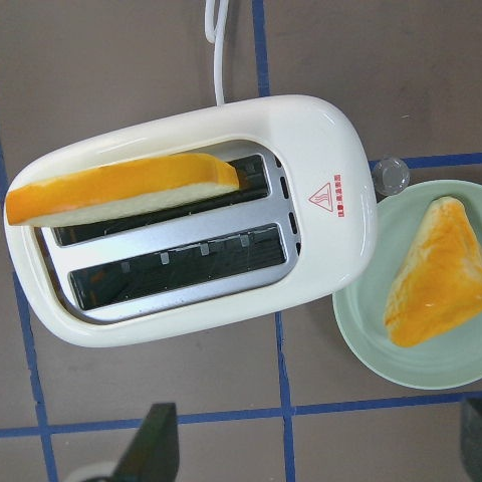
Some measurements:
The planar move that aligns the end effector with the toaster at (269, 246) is 2 cm left and 4 cm up.
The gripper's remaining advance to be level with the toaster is 16 cm.
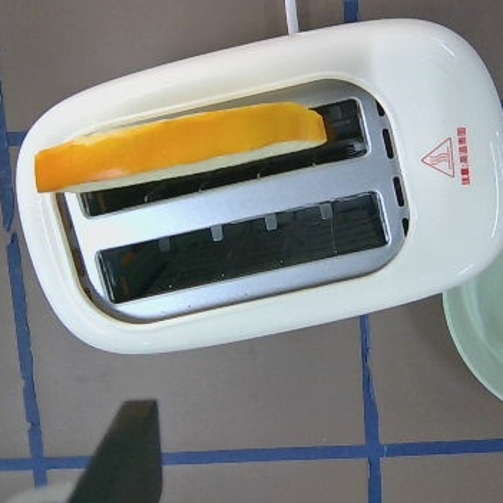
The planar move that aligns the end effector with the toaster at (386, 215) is 2 cm right and 2 cm up.
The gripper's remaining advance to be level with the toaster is 14 cm.
